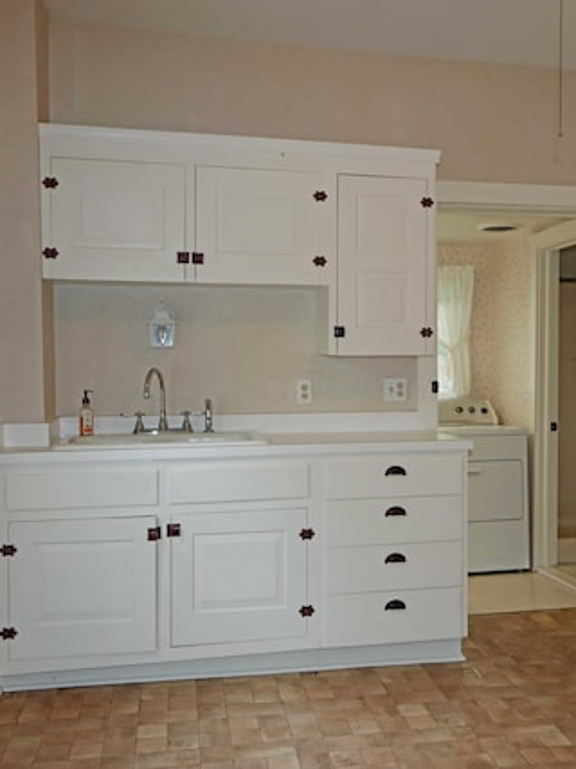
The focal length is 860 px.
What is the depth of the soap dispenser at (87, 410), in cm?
377.9
